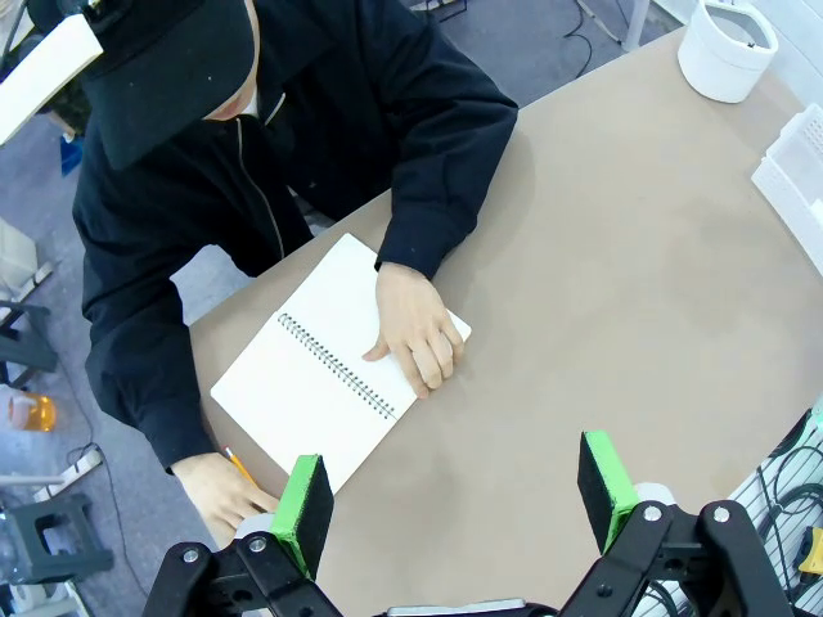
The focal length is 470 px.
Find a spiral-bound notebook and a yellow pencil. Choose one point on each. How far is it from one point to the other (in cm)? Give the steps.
Spiral-bound notebook: pixel (301, 391), depth ≈ 56.2 cm
Yellow pencil: pixel (229, 453), depth ≈ 55.8 cm
Difference across the image ≈ 13.2 cm
Depth difference = 56.2 - 55.8 = 0.4 cm
Distance = √(difference across the image² + depth difference²) = √(13.2² + 0.4²) = 13.2 cm
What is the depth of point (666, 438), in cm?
49.6
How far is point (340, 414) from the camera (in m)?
0.55
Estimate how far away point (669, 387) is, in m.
0.51
